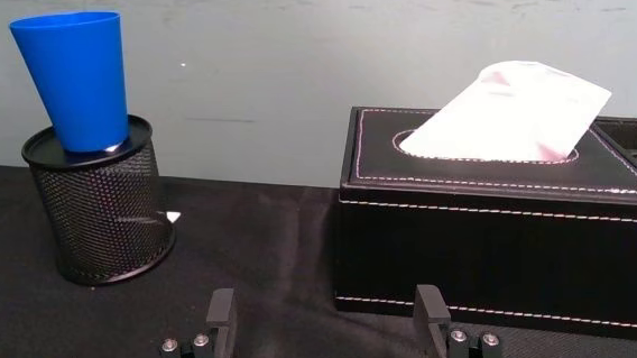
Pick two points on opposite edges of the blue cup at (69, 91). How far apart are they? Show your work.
Physical span ≈ 9.5 cm
Endpoints: (64, 12), (73, 154)
Span in pixels = √((73 - 64)² + (154 - 12)²) = 142 px
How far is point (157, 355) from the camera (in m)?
0.258
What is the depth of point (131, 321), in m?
0.282
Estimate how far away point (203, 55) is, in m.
0.672
